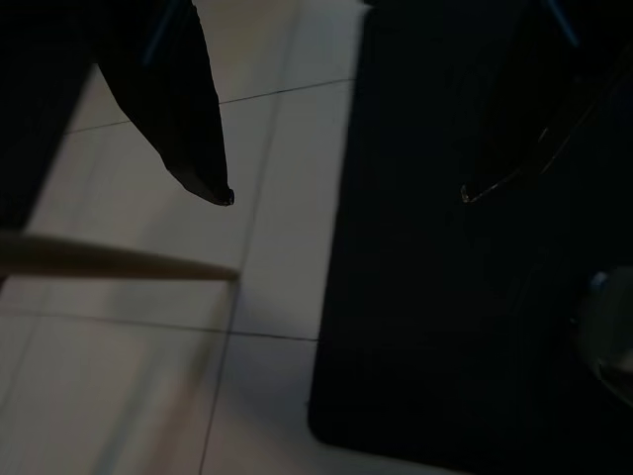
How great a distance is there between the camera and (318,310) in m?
0.60

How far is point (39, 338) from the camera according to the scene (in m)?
0.83

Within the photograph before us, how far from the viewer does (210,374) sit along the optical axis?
2.091 feet

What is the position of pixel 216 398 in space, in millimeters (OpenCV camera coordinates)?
(-160, 243, 618)

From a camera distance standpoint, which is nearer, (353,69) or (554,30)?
(554,30)

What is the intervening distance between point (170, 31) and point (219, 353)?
0.63 m

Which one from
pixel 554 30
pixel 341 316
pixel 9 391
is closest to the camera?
pixel 554 30

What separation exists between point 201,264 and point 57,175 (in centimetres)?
64.8

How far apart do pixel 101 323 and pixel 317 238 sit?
48.3 centimetres

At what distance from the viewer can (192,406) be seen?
2.070ft

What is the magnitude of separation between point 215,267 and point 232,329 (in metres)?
0.11

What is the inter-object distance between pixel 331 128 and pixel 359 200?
6.92 inches

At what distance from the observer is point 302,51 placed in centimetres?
82.8

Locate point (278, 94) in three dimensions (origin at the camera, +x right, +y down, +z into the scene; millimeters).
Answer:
(-80, -311, 812)

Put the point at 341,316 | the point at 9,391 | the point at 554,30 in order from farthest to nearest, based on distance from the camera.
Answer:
the point at 9,391
the point at 341,316
the point at 554,30

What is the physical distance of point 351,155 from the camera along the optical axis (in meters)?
0.68

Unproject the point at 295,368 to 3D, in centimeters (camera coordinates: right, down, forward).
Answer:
(-3.3, 18.5, 58.5)

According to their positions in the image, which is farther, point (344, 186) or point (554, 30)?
point (344, 186)

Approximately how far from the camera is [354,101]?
0.72 metres

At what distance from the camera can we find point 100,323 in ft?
2.56

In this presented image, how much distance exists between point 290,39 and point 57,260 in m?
0.70

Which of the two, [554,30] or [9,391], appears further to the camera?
[9,391]

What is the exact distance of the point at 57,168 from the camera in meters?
1.00
